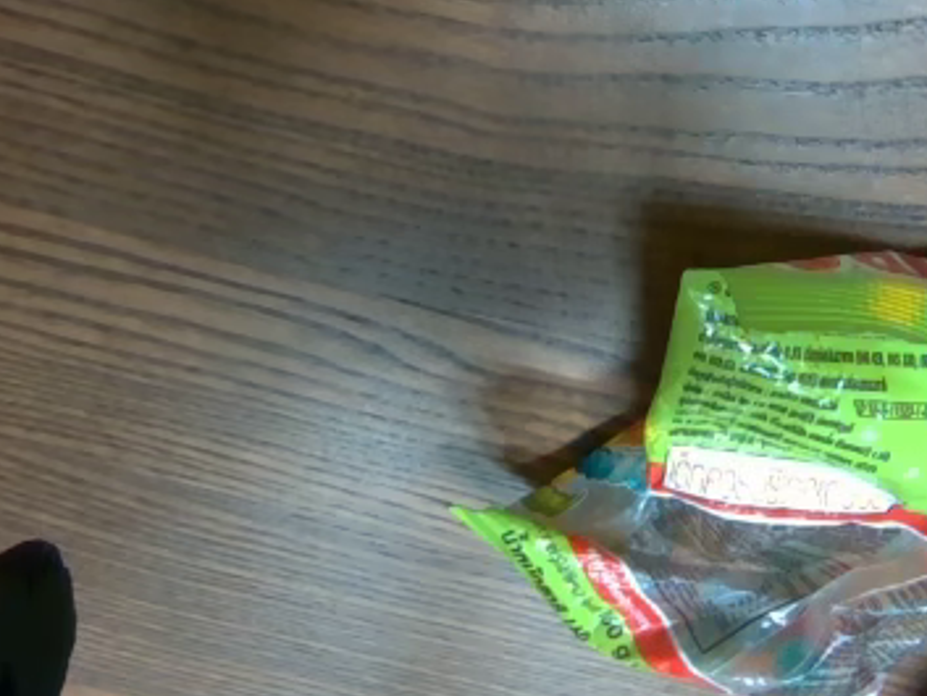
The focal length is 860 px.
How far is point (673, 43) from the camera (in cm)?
18.7
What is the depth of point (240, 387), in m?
0.231
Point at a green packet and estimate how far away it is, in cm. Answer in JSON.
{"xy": [886, 390], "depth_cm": 16.1}
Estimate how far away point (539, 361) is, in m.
0.221
